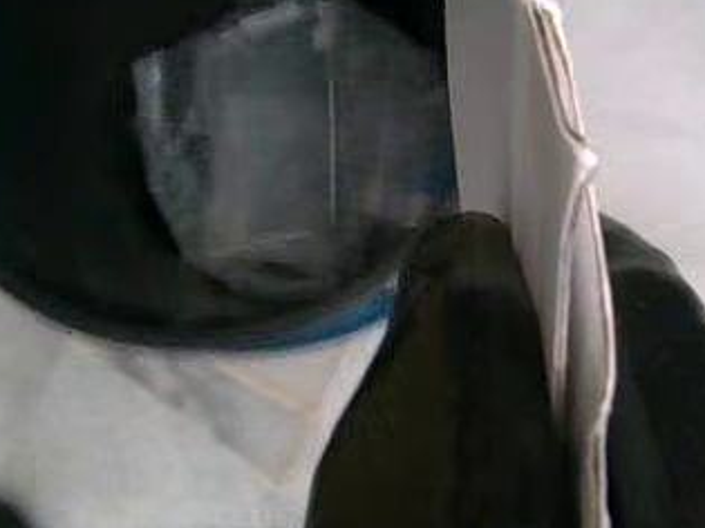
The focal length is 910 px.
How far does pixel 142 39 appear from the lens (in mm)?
602

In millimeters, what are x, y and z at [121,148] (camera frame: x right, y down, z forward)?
(-155, -77, 604)

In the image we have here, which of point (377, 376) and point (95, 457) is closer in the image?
point (377, 376)

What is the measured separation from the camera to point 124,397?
2.264ft

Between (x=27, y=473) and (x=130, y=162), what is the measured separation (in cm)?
25.7

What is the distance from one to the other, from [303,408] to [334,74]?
244mm

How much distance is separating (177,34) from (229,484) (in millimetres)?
327

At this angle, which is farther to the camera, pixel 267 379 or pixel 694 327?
pixel 267 379

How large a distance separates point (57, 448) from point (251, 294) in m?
0.197

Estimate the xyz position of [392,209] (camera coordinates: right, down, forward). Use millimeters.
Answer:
(28, -38, 628)

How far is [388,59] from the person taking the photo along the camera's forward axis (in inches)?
24.85

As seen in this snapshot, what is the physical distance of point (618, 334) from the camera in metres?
0.065

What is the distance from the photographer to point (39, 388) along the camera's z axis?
69.9cm

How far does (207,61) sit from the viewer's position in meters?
0.651

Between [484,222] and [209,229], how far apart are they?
1.903 ft

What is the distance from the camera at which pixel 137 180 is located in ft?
2.024

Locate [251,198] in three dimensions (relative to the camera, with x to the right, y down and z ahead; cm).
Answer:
(-7.3, -4.8, 65.1)

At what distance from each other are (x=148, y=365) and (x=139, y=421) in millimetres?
41

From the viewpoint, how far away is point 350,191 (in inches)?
25.13

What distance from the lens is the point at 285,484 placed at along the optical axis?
0.671 metres
